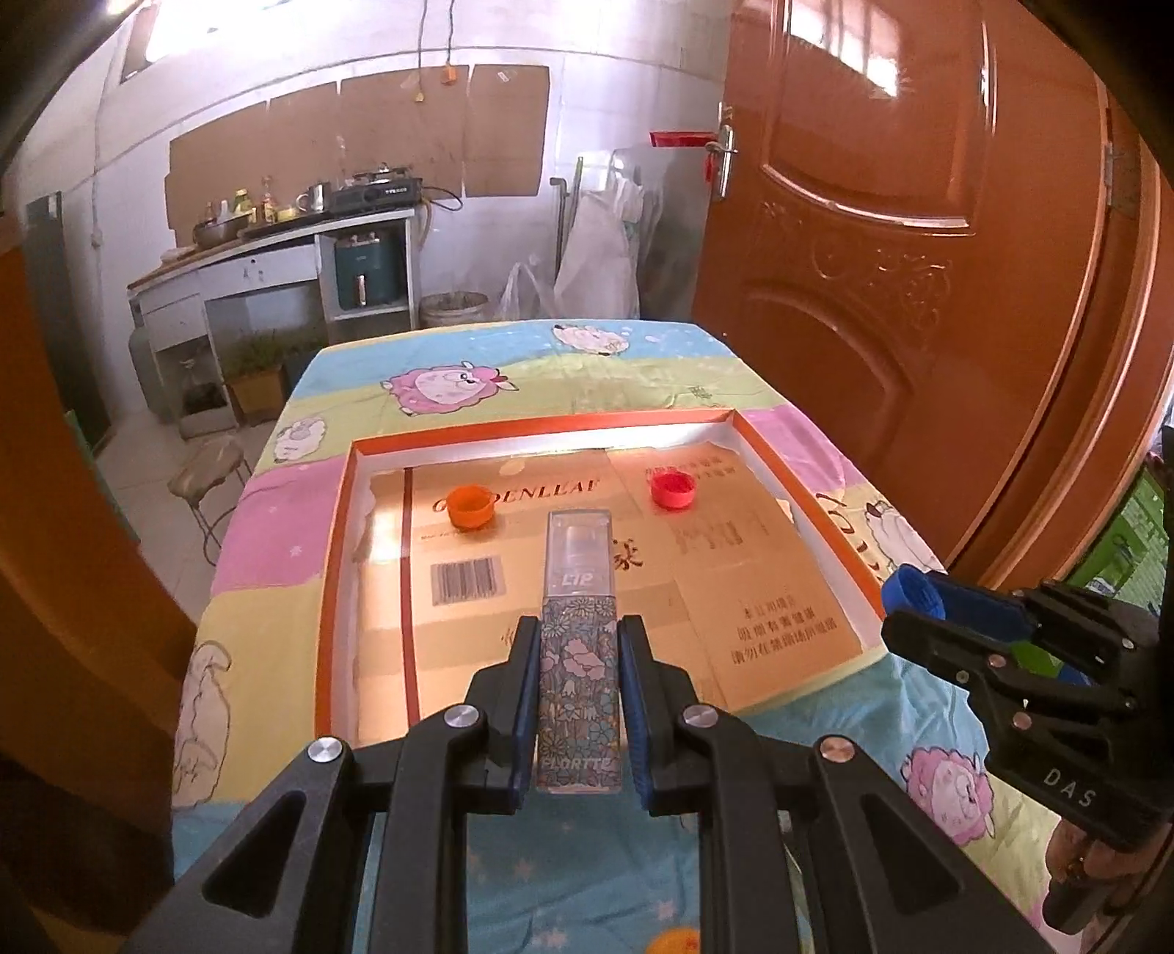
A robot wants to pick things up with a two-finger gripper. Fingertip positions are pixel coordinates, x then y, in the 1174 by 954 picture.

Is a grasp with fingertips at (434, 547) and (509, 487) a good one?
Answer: Yes

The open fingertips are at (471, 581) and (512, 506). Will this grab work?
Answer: No

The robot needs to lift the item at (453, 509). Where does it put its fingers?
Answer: [[431, 518], [510, 509]]

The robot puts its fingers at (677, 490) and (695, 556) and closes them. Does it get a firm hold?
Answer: No

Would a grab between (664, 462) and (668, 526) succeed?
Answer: Yes

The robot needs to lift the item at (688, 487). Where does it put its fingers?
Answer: [[635, 482], [707, 503]]

